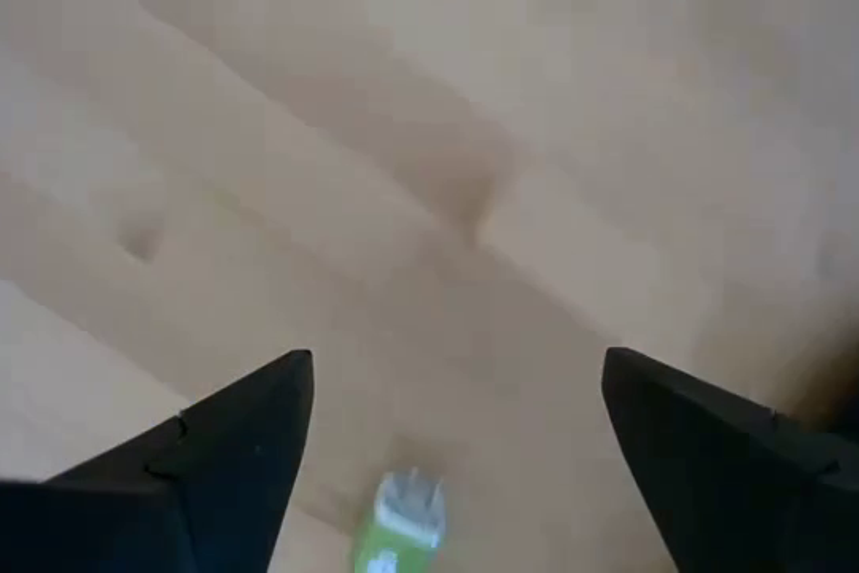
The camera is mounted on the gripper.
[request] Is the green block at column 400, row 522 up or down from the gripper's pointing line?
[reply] down
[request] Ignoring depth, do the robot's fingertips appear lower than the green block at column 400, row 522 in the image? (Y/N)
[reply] N
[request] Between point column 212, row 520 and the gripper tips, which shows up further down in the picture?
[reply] point column 212, row 520
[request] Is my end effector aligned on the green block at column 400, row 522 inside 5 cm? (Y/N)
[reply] N
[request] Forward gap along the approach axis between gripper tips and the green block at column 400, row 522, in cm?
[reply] approximately 7.7 cm
